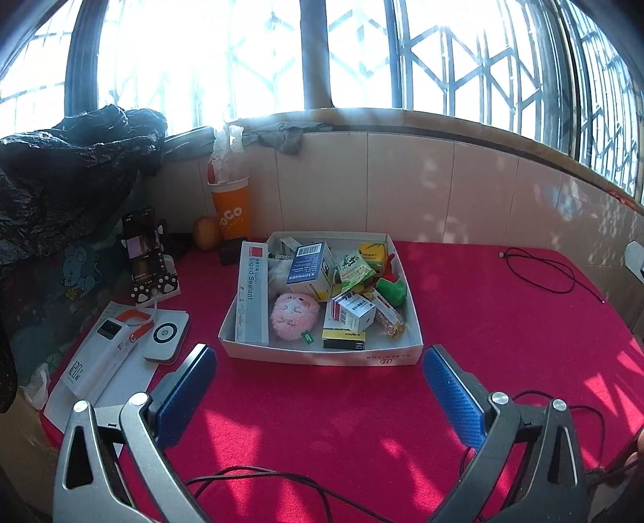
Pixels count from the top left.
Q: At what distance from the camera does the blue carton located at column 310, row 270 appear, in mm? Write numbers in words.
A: three hundred forty-seven millimetres
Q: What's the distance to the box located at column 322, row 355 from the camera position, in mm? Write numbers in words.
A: two hundred seventy-four millimetres
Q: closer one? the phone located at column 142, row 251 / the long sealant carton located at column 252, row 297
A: the long sealant carton
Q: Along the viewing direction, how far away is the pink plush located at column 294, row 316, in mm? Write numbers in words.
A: three hundred seventeen millimetres
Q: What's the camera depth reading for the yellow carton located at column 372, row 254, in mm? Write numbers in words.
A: three hundred ninety-six millimetres
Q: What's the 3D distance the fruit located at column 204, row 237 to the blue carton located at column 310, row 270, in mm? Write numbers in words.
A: three hundred twelve millimetres
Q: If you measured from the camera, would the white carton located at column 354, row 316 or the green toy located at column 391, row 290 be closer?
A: the white carton
